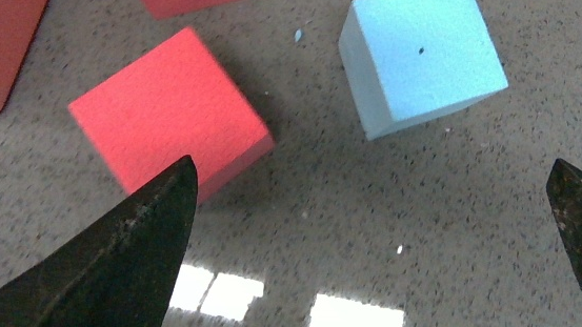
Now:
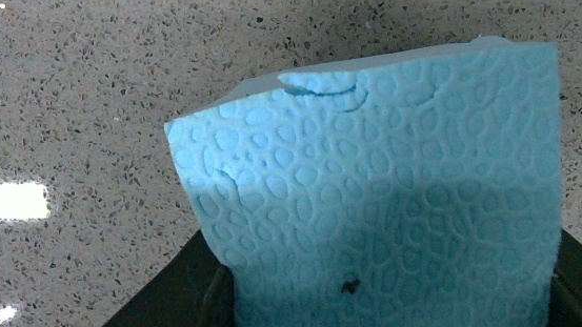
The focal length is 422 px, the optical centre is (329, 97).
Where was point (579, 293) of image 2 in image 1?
on the gripper
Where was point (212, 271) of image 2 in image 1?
on the gripper
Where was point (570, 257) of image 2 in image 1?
on the gripper
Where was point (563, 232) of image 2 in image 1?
on the gripper
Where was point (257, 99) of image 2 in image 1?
moved
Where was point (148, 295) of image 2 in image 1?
on the gripper
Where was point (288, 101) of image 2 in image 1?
moved
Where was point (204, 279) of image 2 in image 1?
on the gripper
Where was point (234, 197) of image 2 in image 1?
moved
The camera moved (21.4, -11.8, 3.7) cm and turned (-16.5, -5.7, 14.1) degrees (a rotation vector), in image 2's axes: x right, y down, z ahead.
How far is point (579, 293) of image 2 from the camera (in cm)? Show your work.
Match in image 1: it moves with the camera, so can't triangulate
Depth: about 6.2 cm
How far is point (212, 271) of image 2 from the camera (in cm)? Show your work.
Match in image 1: it moves with the camera, so can't triangulate
Depth: about 6.5 cm
